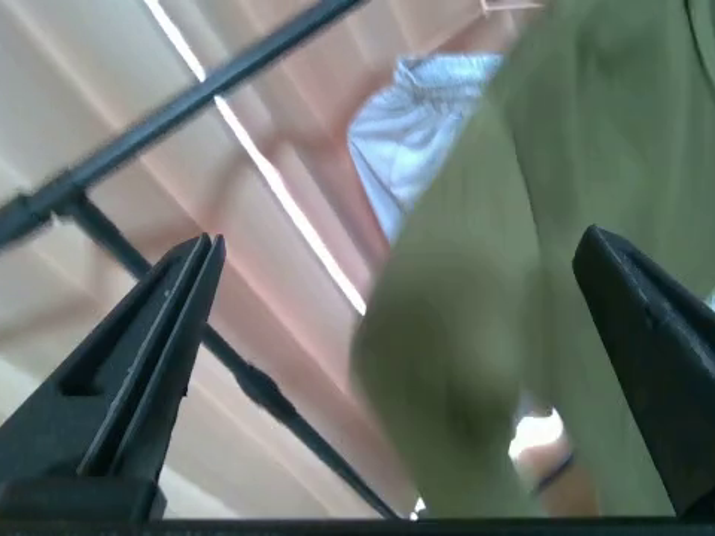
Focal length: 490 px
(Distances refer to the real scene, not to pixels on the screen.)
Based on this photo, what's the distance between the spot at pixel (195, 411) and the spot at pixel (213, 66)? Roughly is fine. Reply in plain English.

Around 540 mm.

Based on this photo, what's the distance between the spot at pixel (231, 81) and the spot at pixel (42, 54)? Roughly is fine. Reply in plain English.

Around 266 mm.

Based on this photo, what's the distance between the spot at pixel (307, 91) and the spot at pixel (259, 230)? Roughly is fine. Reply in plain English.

Around 195 mm.

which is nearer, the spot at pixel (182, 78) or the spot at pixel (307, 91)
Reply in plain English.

Going with the spot at pixel (182, 78).

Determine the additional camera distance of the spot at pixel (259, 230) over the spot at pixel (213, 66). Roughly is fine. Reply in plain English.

The spot at pixel (259, 230) is farther by 129 mm.

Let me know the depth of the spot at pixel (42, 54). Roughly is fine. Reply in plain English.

Roughly 523 mm from the viewpoint.

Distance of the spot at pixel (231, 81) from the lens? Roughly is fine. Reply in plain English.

Looks like 411 mm.

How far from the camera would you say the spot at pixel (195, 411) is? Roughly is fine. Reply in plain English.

Somewhere near 809 mm.

